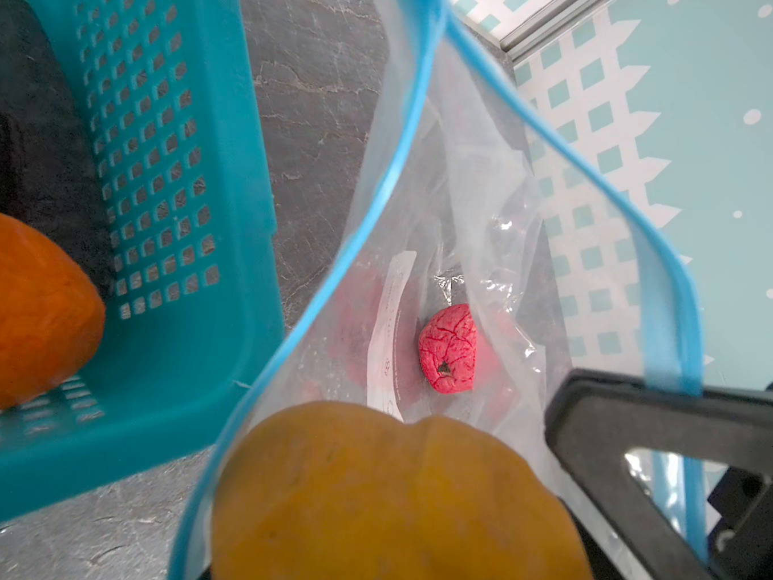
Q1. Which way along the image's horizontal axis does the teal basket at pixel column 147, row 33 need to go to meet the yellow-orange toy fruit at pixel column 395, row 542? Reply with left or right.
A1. right

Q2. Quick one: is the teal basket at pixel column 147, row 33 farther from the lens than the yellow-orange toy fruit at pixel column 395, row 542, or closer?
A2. farther

